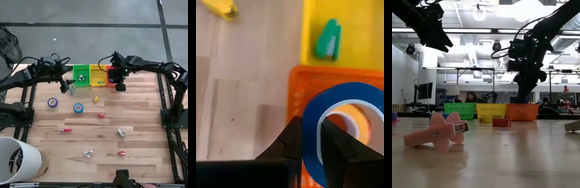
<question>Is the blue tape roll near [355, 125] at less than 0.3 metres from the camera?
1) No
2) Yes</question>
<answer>2</answer>
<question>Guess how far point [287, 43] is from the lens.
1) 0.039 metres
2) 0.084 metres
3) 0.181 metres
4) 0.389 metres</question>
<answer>3</answer>
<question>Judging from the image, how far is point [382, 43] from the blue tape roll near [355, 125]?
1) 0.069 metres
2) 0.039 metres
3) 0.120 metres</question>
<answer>3</answer>
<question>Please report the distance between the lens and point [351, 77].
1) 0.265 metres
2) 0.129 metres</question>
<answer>2</answer>
